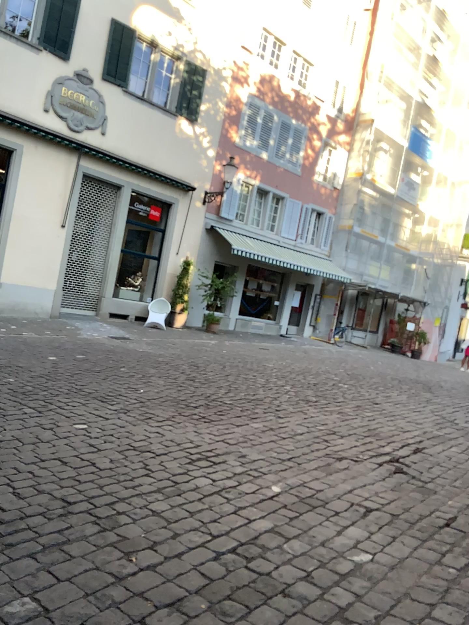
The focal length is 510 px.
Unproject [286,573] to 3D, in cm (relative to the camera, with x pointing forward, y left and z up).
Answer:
(233, -24, -122)

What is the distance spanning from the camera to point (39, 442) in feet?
12.6

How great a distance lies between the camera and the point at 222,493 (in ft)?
10.6

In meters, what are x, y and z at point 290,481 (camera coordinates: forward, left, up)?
(3.56, -0.40, -1.22)

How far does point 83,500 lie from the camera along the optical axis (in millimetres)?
2898

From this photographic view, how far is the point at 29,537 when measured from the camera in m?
2.42

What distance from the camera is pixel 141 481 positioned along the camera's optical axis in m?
3.29

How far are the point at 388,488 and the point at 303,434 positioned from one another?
1322 mm

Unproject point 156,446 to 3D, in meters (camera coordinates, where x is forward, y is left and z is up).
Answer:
(4.04, 0.61, -1.11)

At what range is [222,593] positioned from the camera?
2.14 metres

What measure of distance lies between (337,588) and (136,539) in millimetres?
967

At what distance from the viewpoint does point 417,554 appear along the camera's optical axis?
2641 millimetres

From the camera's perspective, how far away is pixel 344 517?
3.02 meters

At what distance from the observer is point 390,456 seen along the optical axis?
4461 mm
